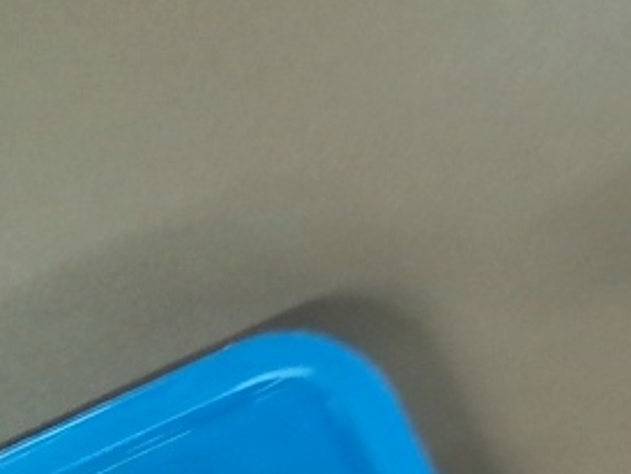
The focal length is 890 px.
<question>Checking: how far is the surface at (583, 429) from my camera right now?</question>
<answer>~303 millimeters.</answer>
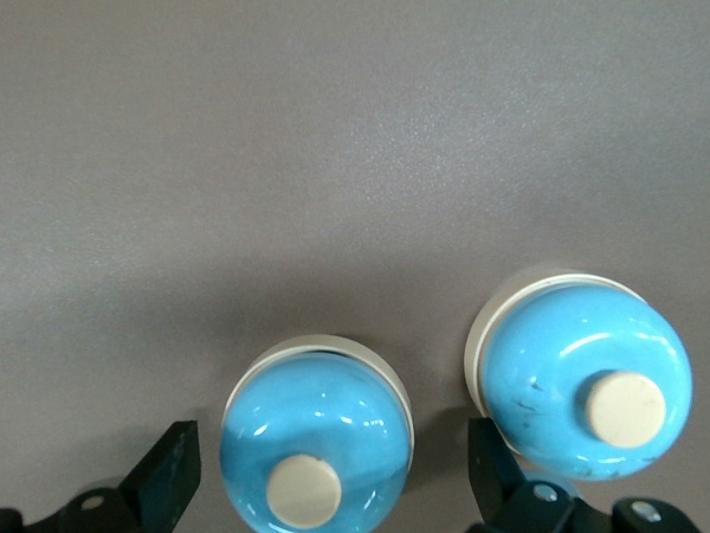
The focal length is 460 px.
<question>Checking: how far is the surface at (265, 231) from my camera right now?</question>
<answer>~155 millimeters.</answer>
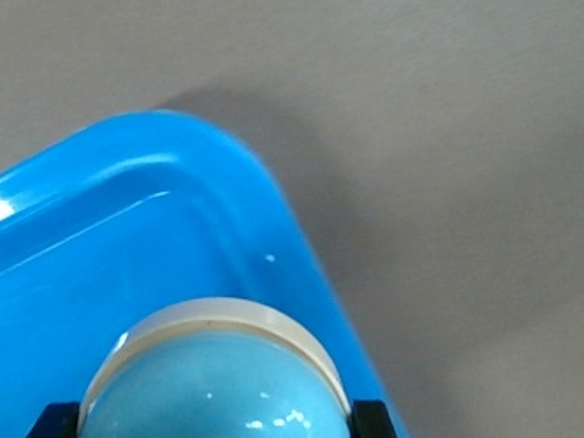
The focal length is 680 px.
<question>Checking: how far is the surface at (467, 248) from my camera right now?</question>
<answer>~210 millimeters.</answer>
